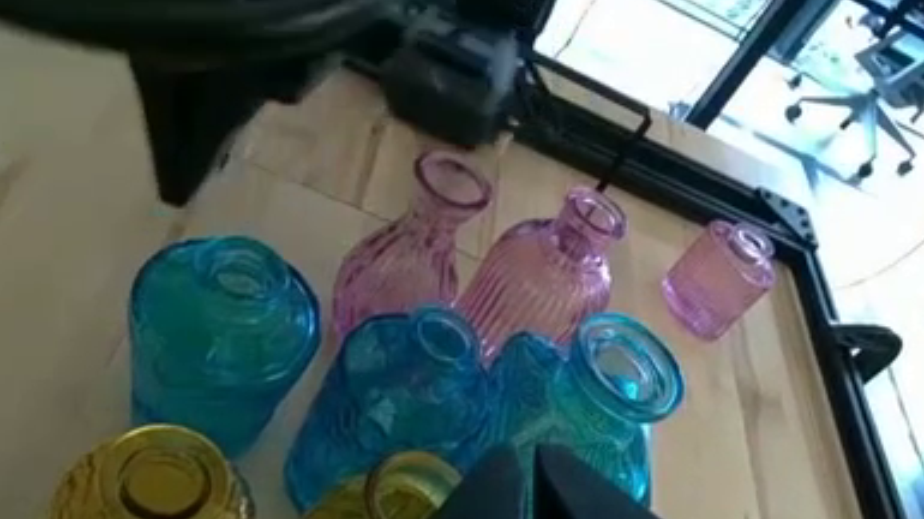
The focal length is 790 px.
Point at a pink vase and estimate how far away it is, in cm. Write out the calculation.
Pixel: (397, 275)
Opposite edges: (379, 231), (456, 288)
Size in the image = sqrt((456 - 379)^2 + (288 - 231)^2) = 96 px
Physical size: about 4.5 cm
Depth = focal length * physical size / size in the image = 790 * 4.5 / 96 = 37.0 cm
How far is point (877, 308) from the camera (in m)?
2.718
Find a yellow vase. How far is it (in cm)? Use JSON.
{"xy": [152, 515], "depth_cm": 21.4}
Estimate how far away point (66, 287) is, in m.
0.408
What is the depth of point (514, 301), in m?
0.357
